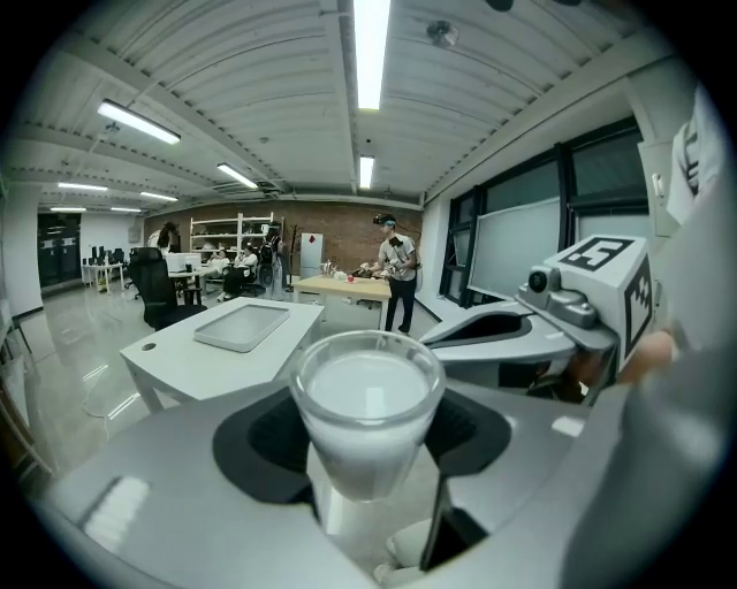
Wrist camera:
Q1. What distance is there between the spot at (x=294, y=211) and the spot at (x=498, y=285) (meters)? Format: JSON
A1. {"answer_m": 4.78}

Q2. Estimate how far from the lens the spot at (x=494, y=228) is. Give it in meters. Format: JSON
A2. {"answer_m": 2.13}

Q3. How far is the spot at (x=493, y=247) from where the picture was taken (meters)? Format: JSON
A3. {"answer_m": 2.18}

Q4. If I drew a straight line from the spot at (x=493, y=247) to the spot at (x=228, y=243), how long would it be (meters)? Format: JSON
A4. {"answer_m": 6.08}

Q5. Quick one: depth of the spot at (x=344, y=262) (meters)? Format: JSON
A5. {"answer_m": 4.53}

